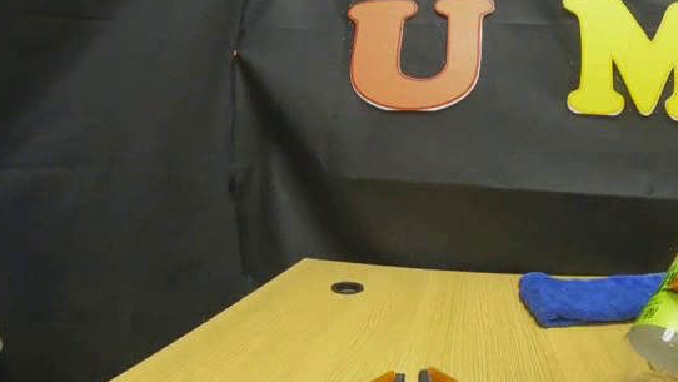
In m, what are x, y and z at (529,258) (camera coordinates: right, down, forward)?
(0.356, 0.145, 0.681)

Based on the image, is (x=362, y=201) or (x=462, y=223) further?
(x=362, y=201)

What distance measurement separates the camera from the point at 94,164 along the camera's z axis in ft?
2.218

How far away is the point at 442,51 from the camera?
754 millimetres

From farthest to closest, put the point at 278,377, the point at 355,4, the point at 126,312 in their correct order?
the point at 355,4, the point at 126,312, the point at 278,377

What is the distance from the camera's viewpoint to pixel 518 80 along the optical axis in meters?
0.682

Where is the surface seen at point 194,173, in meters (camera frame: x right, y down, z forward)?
(-0.319, -0.045, 0.838)

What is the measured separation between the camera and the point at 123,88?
705mm

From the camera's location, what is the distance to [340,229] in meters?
0.854

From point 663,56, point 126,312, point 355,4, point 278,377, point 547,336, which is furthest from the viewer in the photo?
point 355,4

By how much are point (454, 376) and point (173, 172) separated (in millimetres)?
696

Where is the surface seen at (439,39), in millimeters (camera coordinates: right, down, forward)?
(197, -360, 758)

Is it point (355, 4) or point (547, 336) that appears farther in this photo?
point (355, 4)

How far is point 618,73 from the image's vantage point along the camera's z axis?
0.586 meters

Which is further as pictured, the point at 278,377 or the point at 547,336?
the point at 547,336

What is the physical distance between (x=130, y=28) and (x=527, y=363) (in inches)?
37.21

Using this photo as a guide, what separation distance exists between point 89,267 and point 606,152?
1013 millimetres

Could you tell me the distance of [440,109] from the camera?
74.6cm

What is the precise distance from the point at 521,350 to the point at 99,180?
0.778 metres

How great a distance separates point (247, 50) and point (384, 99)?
0.371 m

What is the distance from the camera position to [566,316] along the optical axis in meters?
0.451

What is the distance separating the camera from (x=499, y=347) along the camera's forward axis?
0.416 meters

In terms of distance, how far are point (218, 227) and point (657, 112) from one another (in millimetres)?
953
